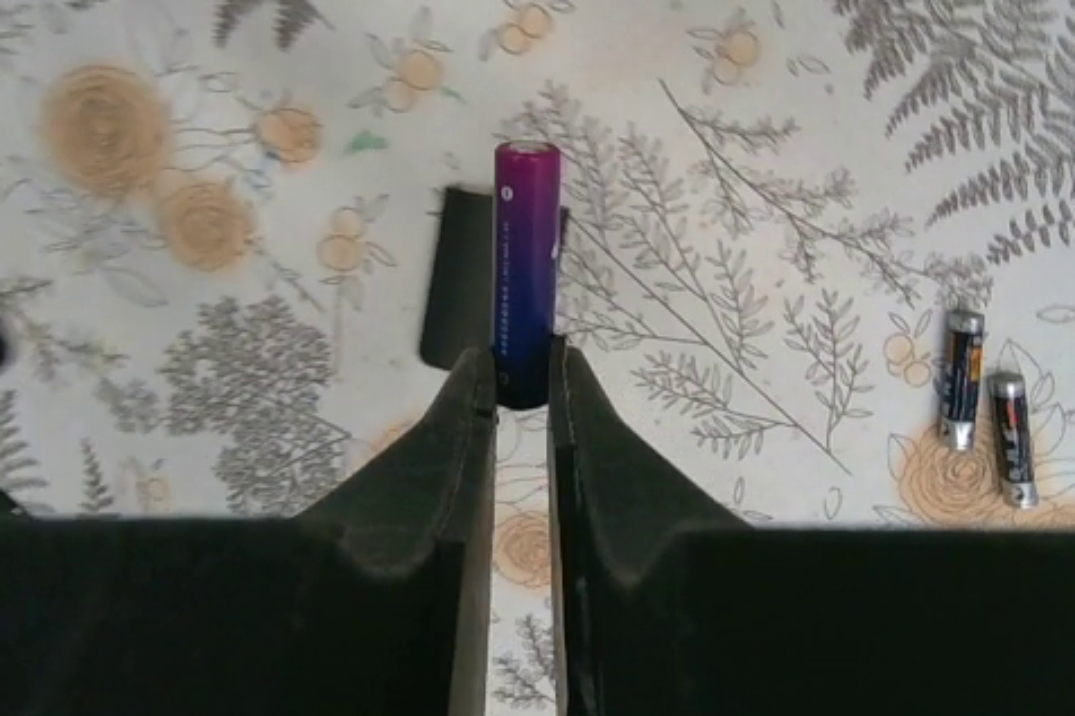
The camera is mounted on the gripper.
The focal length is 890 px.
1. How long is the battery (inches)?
about 1.7 inches
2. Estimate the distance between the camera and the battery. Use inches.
about 5.2 inches
